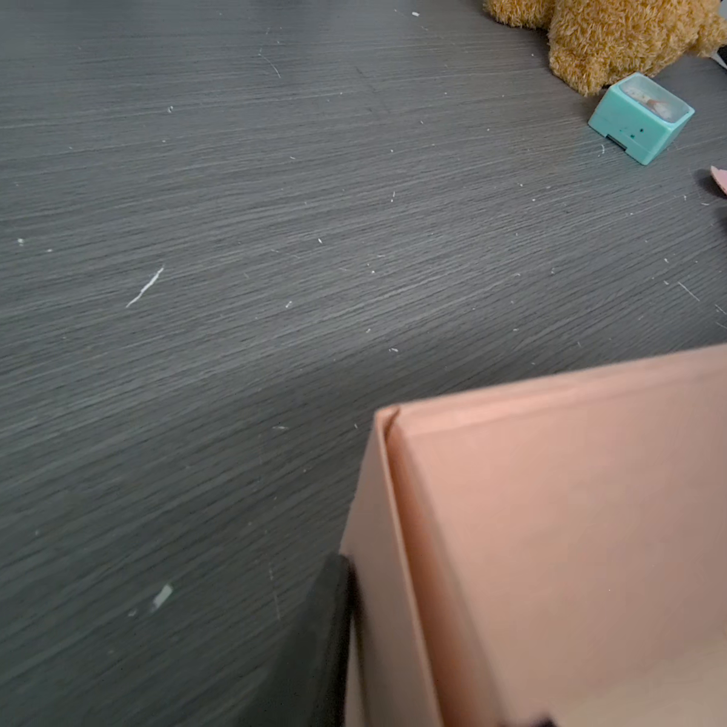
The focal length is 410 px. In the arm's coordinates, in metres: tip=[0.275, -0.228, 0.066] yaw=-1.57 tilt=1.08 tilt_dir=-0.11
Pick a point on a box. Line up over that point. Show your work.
Box: at (586, 523)
Where the gripper would land: (385, 582)
Offset right in the image ≈ 0.019 m
Offset up in the image ≈ 0.002 m
Image right, in the arm's axes = (cos(yaw), sin(yaw)) = (cos(-1.57), sin(-1.57)) = (0.001, -1.000)
Image up, in the arm's axes = (-sin(yaw), cos(yaw)) = (1.000, 0.001)
Move = offset right × image right + offset up × image up = 0.019 × (0.001, -1.000) + 0.002 × (1.000, 0.001) = (0.002, -0.019) m
Goal = tip + move = (0.275, -0.228) + (0.002, -0.019) = (0.277, -0.247) m
Distance to move = √(0.002² + (-0.019)²) = 0.019 m
Lined up before moving (within 0.02 m)? 0.019 < 0.02, so yes
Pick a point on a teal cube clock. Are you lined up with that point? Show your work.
Teal cube clock: at (642, 117)
Where the gripper would land: (385, 582)
Offset right in the image ≈ 0.207 m
Offset up in the image ≈ 0.305 m
Image right, in the arm's axes = (cos(yaw), sin(yaw)) = (cos(-1.57), sin(-1.57)) = (0.001, -1.000)
Image up, in the arm's axes = (-sin(yaw), cos(yaw)) = (1.000, 0.001)
Move = offset right × image right + offset up × image up = 0.207 × (0.001, -1.000) + 0.305 × (1.000, 0.001) = (0.305, -0.207) m
Goal = tip + move = (0.275, -0.228) + (0.305, -0.207) = (0.580, -0.435) m
Distance to move = √(0.305² + (-0.207)²) = 0.369 m
Lined up (within 0.02 m)? 0.369 ≥ 0.02, so no
